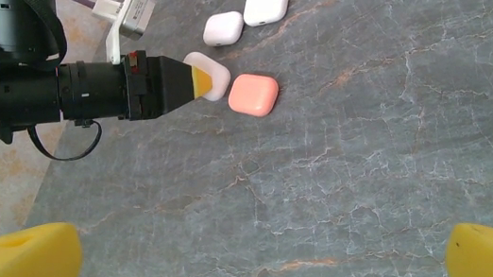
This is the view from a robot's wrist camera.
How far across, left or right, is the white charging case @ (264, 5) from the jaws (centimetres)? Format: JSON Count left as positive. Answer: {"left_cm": -0.3}
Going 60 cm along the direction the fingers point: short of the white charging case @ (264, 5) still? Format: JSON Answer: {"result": false}
